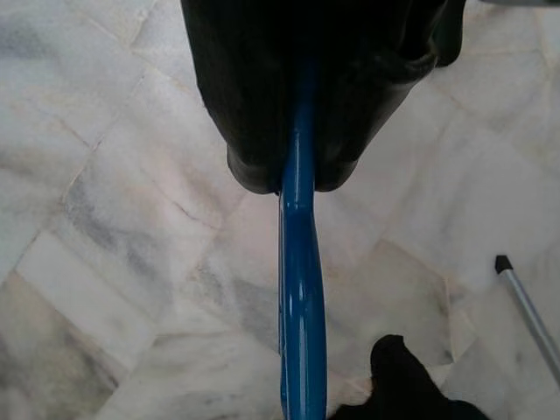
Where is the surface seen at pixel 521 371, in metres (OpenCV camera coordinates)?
(0.520, 0.339, 0.750)

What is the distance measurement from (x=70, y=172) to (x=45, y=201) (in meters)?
0.076

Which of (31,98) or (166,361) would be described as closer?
(31,98)

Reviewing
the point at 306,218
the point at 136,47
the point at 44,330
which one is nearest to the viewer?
the point at 306,218

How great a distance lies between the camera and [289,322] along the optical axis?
0.226ft

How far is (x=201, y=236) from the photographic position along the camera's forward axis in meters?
0.672

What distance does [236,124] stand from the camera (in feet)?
0.229

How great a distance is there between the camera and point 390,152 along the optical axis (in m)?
0.644

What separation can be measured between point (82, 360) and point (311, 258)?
82.2 cm

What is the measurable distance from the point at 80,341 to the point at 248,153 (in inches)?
31.50

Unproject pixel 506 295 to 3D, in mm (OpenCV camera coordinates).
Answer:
(456, 165, 704)

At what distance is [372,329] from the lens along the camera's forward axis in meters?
0.709

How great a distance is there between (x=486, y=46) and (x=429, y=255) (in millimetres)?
386

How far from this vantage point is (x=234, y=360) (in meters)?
0.720

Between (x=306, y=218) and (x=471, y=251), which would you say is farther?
(x=471, y=251)

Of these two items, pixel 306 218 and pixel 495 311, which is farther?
pixel 495 311

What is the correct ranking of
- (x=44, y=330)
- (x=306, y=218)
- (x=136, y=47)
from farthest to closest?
(x=44, y=330) → (x=136, y=47) → (x=306, y=218)

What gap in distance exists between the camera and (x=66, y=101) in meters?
0.626

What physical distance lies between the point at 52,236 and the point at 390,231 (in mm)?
649

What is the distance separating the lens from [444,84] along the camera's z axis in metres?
0.621

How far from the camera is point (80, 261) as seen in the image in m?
0.680

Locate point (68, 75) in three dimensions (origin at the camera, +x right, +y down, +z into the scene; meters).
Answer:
(-0.374, -0.244, 0.618)

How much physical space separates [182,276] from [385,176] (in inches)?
17.08
